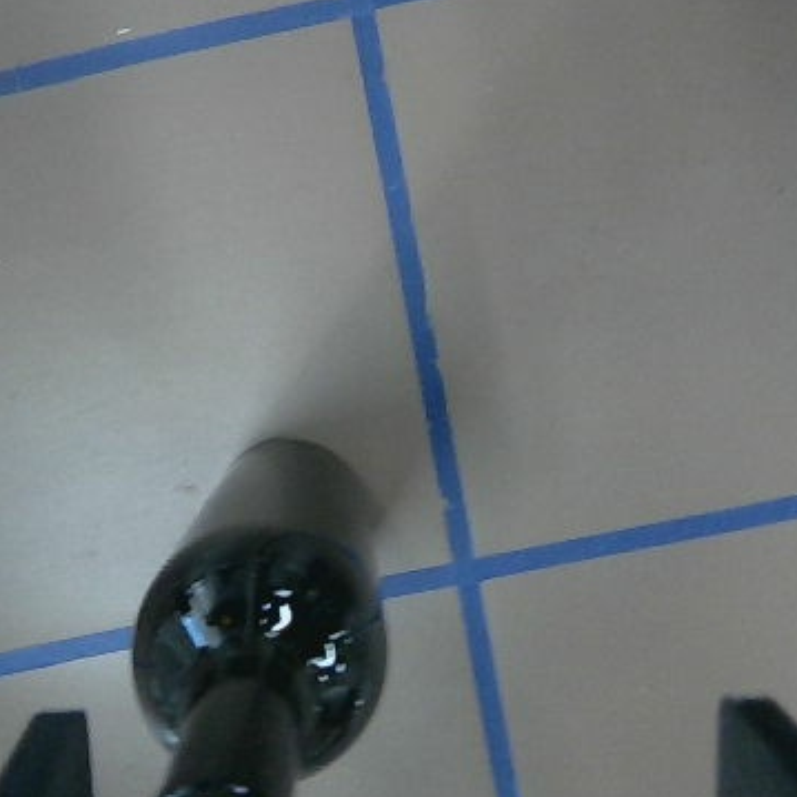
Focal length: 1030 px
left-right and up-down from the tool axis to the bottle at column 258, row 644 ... left 1.1 inches, down 1.0 inches
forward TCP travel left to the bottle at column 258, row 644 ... 3.9 inches
